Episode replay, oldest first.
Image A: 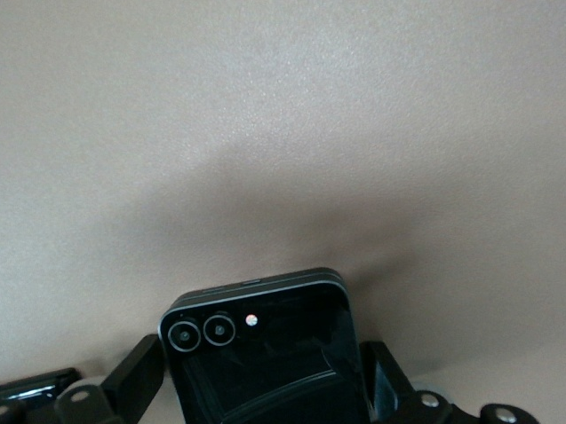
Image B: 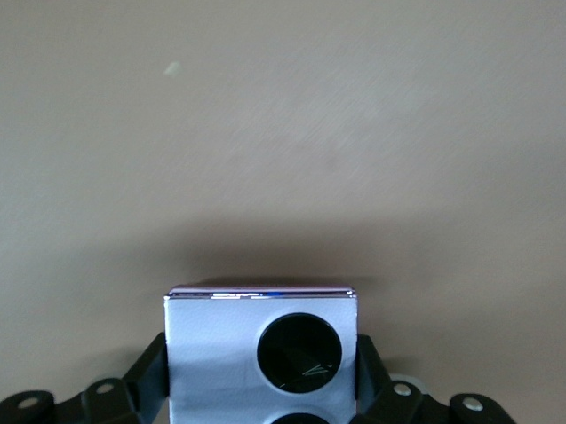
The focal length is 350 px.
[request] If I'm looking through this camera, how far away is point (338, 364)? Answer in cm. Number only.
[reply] 12.7
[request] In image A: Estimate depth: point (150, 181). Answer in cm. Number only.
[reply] 13.1
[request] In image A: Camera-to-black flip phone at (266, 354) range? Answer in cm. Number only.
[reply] 12.3
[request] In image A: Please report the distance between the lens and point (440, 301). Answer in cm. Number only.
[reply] 13.4
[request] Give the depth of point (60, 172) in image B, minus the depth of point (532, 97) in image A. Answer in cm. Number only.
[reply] 2.4
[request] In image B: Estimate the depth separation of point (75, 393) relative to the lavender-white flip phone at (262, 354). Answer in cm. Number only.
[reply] 2.3
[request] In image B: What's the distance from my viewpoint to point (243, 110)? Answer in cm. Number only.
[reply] 14.3
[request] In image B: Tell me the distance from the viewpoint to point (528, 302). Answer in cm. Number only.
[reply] 14.2
